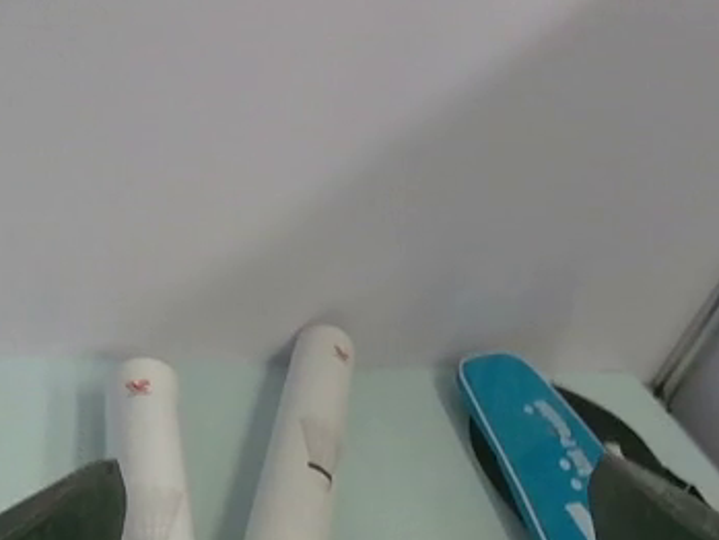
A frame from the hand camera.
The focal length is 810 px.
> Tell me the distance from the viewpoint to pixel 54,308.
~736 millimetres
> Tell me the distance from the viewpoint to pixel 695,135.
~864 millimetres
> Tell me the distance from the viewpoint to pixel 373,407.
~817 millimetres
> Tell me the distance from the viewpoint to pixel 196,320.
~798 millimetres
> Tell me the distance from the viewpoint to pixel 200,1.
~618 millimetres
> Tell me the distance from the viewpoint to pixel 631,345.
~1061 millimetres
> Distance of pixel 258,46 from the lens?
~654 millimetres
